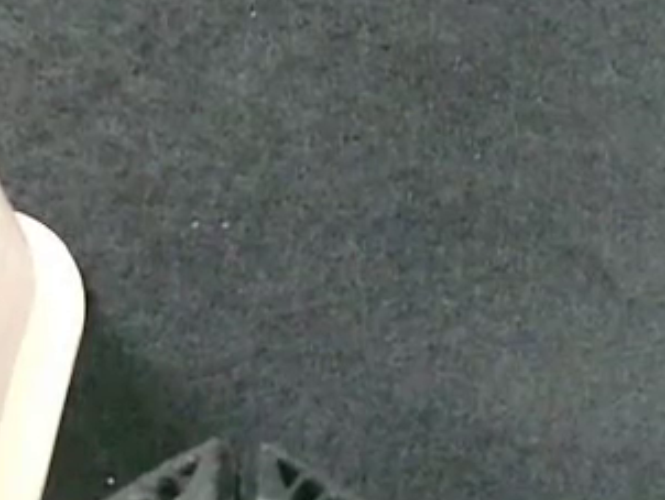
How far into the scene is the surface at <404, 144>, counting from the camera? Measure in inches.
7 in from the camera.
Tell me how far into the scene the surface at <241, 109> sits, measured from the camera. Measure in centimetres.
About 18 cm.
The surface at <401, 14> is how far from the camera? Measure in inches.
Its depth is about 8 in.
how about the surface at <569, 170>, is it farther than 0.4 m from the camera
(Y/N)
N.
